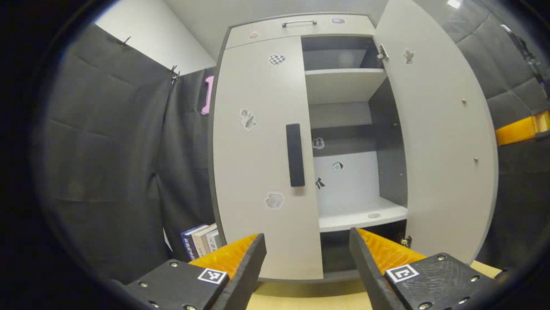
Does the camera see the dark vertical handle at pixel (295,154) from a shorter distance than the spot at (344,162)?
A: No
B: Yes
B
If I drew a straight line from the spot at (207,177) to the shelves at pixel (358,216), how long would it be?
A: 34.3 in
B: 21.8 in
A
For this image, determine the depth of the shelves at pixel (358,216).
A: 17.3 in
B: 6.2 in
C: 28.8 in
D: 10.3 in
A
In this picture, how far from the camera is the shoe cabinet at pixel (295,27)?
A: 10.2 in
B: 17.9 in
B
